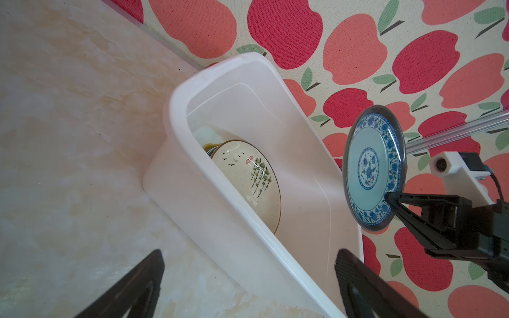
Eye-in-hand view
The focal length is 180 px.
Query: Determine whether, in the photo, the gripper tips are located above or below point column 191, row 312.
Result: Above.
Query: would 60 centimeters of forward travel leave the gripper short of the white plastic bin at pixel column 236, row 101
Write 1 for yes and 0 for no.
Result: 0
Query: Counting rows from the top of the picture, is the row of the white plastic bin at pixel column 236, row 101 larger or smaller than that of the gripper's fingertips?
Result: Smaller.
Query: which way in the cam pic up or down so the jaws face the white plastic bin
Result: Up.
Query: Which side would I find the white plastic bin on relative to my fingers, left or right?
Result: Left.
